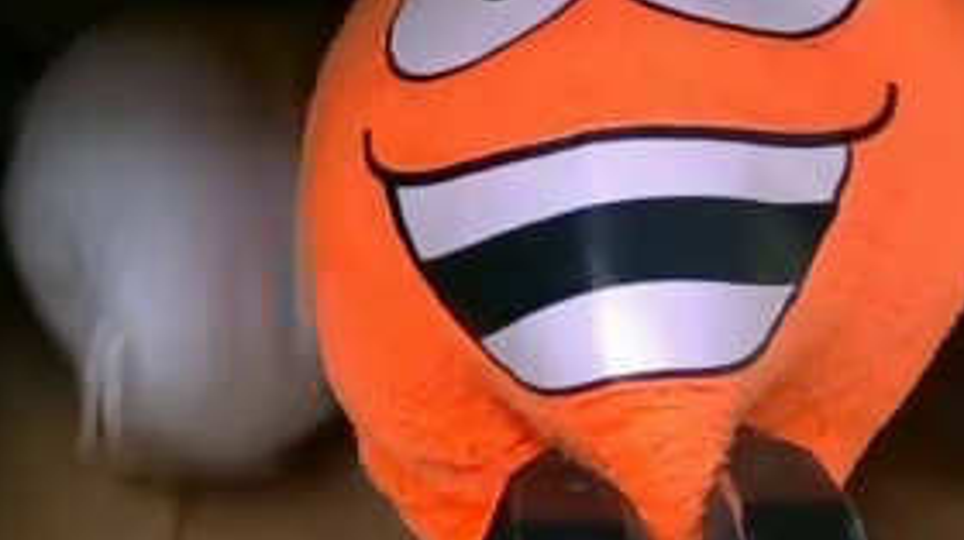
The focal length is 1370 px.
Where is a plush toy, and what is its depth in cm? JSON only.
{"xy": [662, 122], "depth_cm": 10.2}
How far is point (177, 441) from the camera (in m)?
0.16
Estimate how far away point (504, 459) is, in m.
0.10
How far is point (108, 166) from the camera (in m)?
0.16
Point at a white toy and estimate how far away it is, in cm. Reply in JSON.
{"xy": [149, 190], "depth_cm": 15.8}
